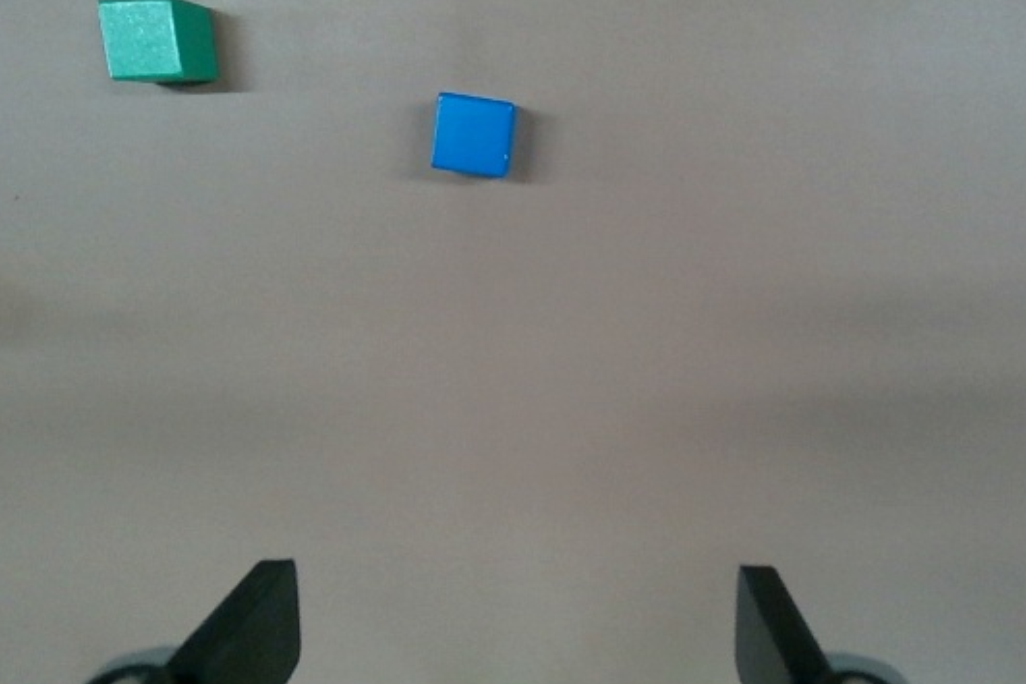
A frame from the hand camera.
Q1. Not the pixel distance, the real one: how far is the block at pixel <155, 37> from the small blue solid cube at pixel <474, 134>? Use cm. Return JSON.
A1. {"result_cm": 21.2}

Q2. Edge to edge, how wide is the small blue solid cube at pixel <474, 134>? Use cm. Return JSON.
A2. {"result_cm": 5.0}

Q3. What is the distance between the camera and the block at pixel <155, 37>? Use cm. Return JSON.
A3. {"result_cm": 47.6}

